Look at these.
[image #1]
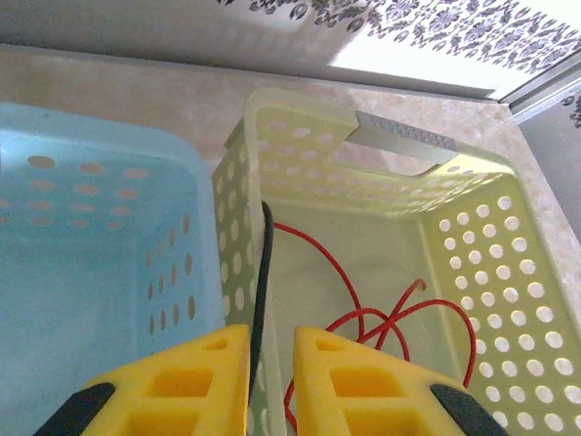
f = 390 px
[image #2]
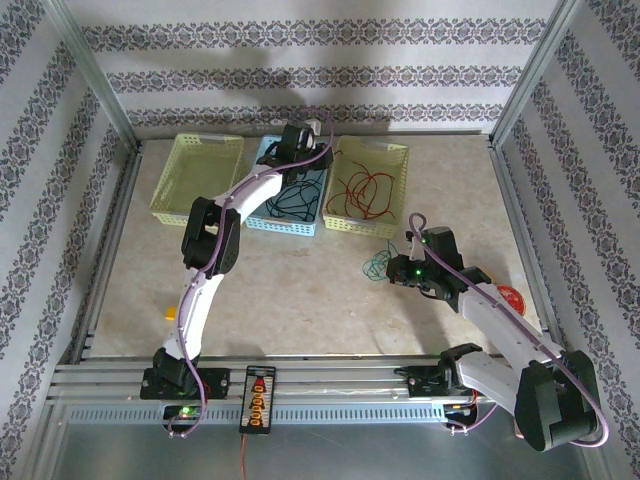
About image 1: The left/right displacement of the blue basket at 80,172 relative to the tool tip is 69 mm to the left.
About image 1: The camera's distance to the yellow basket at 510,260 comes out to 252 mm.
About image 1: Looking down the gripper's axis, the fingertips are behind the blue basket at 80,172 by 58 mm.
